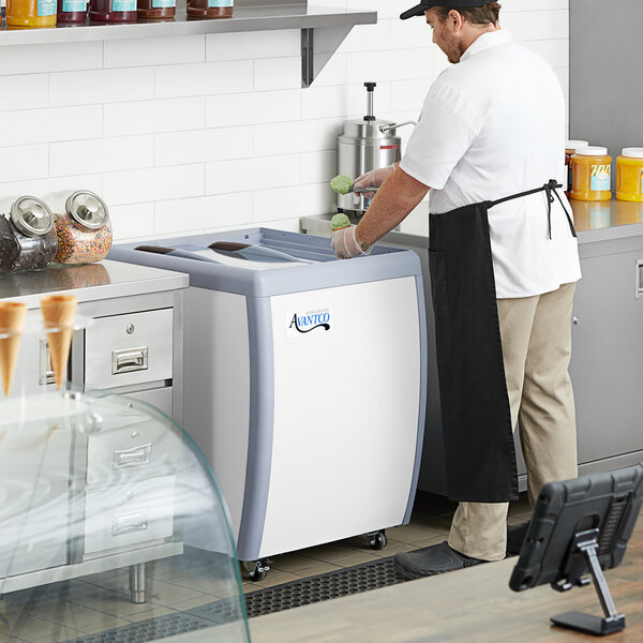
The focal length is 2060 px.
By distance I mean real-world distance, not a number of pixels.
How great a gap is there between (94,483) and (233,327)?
9.70ft

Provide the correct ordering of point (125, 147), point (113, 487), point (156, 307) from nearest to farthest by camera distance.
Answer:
point (113, 487) → point (156, 307) → point (125, 147)

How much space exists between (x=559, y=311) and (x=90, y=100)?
4.89 feet

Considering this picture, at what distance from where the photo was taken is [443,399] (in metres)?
5.65

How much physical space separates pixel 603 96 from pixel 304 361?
2.75m

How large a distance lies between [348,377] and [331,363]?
10 centimetres

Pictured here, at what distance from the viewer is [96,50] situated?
593 cm

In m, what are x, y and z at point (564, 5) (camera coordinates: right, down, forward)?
(0.92, -1.20, 7.85)

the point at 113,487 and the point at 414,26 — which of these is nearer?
the point at 113,487

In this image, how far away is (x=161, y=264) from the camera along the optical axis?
566 cm

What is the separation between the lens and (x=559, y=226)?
5.54 meters

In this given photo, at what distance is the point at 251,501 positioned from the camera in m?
5.47

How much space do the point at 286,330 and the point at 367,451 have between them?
56cm

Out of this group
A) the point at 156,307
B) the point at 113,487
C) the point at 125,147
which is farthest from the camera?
the point at 125,147

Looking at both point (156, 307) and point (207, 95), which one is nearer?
point (156, 307)

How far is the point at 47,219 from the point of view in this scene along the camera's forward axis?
16.9 ft

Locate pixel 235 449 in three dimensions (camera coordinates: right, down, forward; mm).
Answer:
(-230, 341, 5489)

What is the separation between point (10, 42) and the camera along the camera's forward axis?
201 inches

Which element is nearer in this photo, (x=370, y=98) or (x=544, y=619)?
(x=544, y=619)

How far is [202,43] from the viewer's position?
6270 millimetres

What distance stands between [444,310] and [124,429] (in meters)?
3.13

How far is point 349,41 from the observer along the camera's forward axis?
6.88 meters

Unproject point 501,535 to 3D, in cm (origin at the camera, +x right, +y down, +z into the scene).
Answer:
(49, 59, 564)
